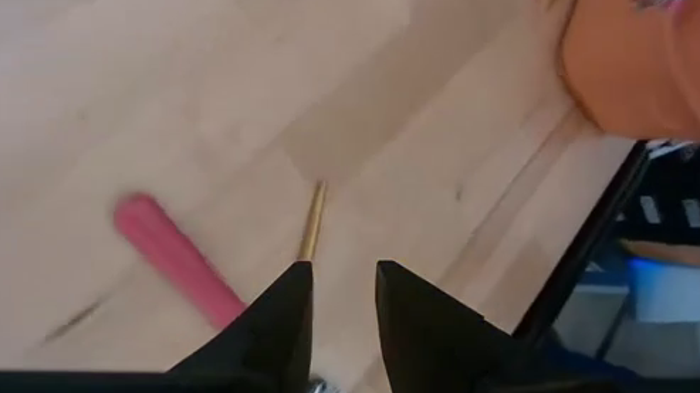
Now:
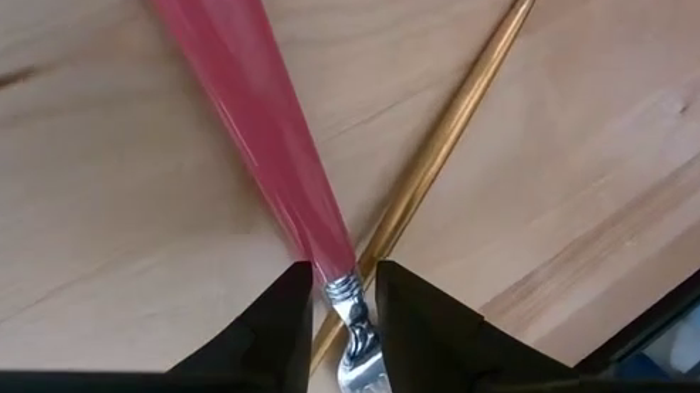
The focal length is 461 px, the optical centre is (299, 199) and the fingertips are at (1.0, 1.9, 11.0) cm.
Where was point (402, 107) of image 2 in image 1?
[278, 258]
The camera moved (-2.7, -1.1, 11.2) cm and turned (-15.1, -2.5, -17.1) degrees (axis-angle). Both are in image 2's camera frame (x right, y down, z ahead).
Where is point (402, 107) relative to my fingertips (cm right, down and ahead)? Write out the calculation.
In image 1: (278, 258)
Lens distortion: small
Without the rotation = (278, 258) rotated by (15.1, 2.5, 17.1) degrees = (300, 132)
Parallax in x = 300 − 402 = -102 px
Pixels from centre = 300 − 299 = 1 px
Depth = (focal length × move right − pixels from centre × move ahead) ÷ parallax = (461 × (-2.7) − 1 × 11.2) ÷ (-102) = (-1244.7 − 11.2) ÷ (-102) = -1255.9 ÷ (-102) = 12.3 cm
Right of the camera = (x − centre x) × depth ÷ focal length = (402 − 299) × 12.3 ÷ 461 = 2.7 cm
Down from the camera = (y − centre y) × depth ÷ focal length = (107 − 199) × 12.3 ÷ 461 = -2.5 cm
Offset = (right, down, depth) − fingertips = (2.7, -2.5, 12.3) − (1.0, 1.9, 11.0) = (1.7, -4.4, 1.3) cm
Between the fingers? no
